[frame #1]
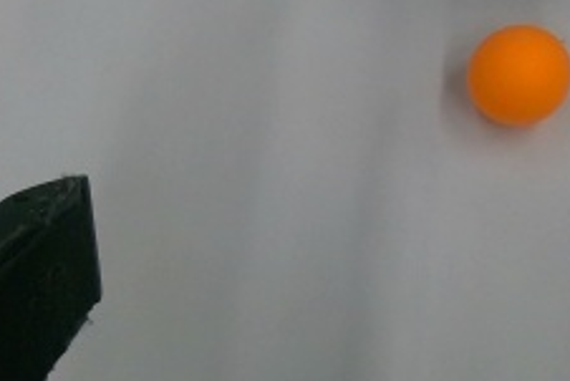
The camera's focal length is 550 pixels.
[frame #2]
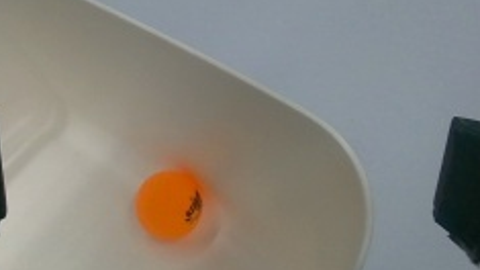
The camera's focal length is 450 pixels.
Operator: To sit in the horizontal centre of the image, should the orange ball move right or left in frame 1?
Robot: left
